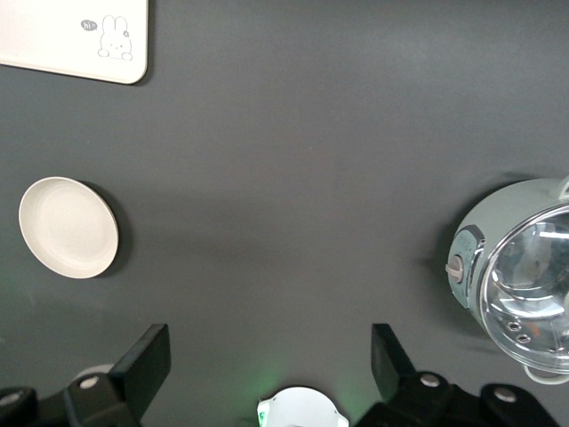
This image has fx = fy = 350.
[request] Which is closest to the camera between the plate and the tray?
[reply] The tray
[request] Teleop here, how wide is the plate so I can set the jaws (m)? No need to be exact.
[reply] 0.20 meters
